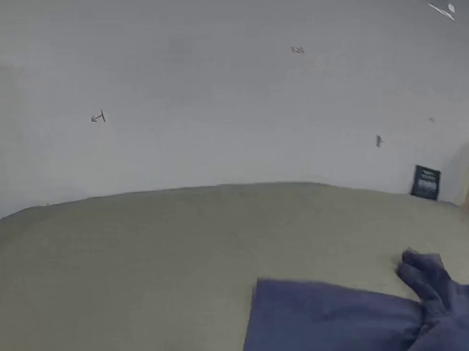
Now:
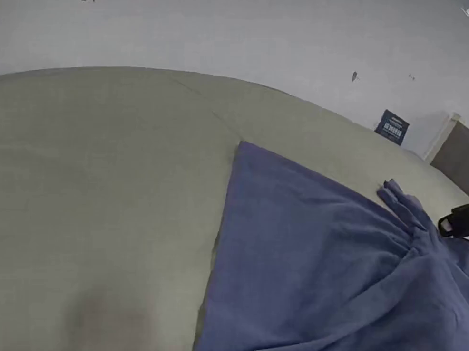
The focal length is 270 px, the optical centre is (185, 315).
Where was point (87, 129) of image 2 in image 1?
[122, 340]
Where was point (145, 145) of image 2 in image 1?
out of view
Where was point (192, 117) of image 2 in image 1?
[230, 291]
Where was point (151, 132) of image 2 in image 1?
[189, 339]
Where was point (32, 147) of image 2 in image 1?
out of view
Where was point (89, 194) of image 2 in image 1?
out of view
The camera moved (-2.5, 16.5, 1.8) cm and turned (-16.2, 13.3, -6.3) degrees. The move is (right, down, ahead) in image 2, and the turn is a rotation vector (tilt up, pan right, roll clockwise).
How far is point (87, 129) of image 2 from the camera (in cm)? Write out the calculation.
Same point in image 1: (122, 340)
Lens distortion: too large to triangulate
Depth by eye ≈ 27.3 cm
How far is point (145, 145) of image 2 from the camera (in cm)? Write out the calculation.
Same point in image 1: out of view, so can't triangulate
Depth by eye ≈ 26.4 cm
